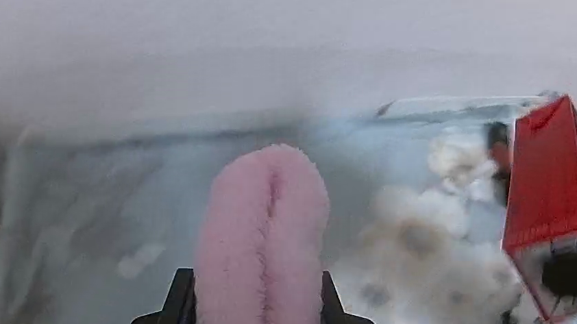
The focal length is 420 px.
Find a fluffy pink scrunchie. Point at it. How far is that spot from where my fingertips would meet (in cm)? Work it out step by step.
Where the fingertips would meet: at (250, 304), depth ≈ 13.1 cm
Fluffy pink scrunchie: at (259, 268), depth ≈ 10.5 cm
Forward = object depth − fingertip depth = 10.5 − 13.1 = -2.6 cm
Right of the fingertips ≈ 0.2 cm
Down from the fingertips ≈ -1.6 cm
Distance = √(forward² + right² + down²) = √((-2.6)² + 0.2² + (-1.6)²) = 3.1 cm
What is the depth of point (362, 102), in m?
0.420
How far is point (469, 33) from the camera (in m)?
0.384
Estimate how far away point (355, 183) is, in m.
0.358
